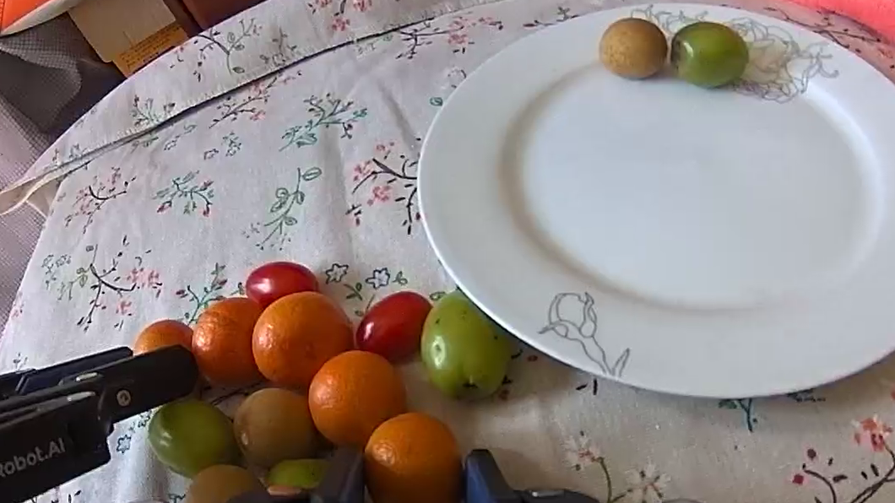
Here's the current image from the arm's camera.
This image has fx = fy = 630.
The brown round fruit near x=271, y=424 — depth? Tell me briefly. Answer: The depth of the brown round fruit near x=271, y=424 is 7.4 inches.
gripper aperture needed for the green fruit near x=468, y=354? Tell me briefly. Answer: The green fruit near x=468, y=354 has a width of 1.2 inches.
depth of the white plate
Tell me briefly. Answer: From where the picture was taken, the white plate is about 7.3 inches away.
